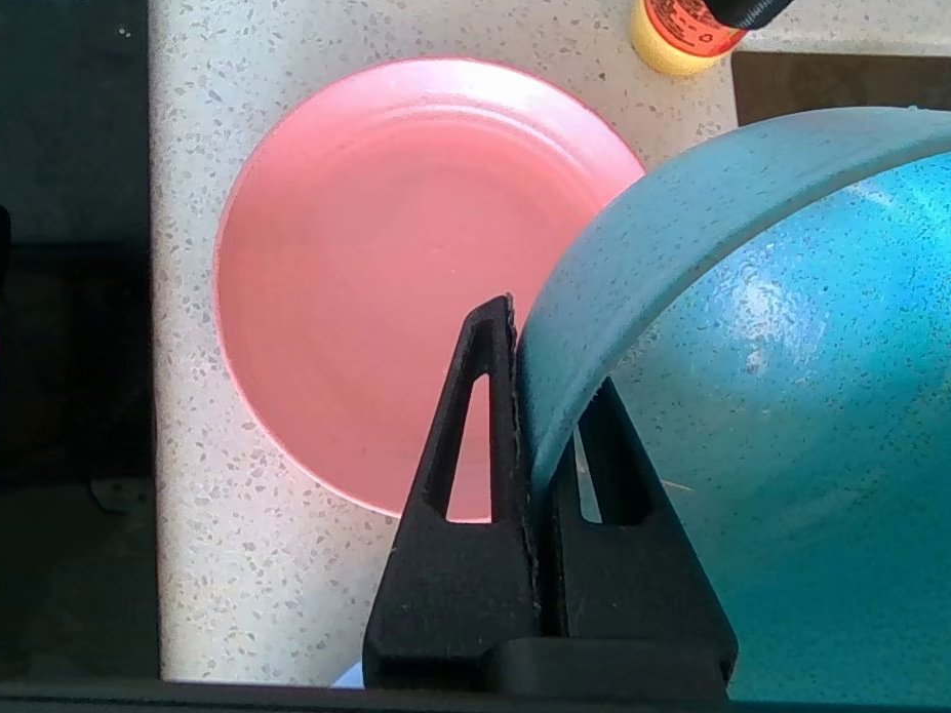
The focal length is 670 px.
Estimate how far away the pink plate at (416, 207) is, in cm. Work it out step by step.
Actual size ~ 19.6 cm
Edges: (262, 422), (514, 71)
Size in pixels = sqrt((514 - 262)**2 + (422 - 71)**2) = 432 px
Depth = focal length * actual size / size in pixels = 670 * 19.6 / 432 = 30.4 cm
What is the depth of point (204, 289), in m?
0.30
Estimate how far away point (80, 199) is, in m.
0.29
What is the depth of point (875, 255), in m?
0.14
